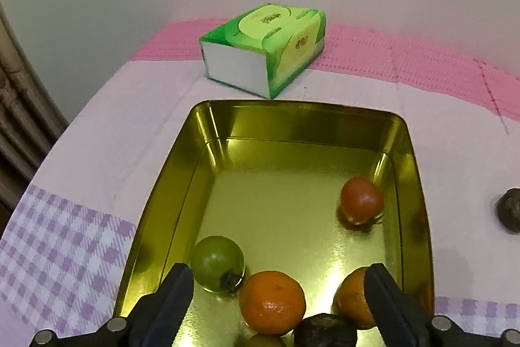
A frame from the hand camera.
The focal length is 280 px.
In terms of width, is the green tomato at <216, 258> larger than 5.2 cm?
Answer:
nope
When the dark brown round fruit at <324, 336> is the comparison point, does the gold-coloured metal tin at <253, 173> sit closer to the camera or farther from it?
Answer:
farther
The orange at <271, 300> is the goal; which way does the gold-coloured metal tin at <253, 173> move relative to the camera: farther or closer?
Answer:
closer
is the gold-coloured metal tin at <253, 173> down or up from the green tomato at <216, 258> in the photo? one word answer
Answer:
up
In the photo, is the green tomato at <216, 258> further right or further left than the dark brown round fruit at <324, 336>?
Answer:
left
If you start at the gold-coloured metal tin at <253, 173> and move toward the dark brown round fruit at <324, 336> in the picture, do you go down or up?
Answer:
down
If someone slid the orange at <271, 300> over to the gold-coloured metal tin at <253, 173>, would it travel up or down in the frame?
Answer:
up
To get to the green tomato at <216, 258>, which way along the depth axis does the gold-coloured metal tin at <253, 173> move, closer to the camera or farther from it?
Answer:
closer
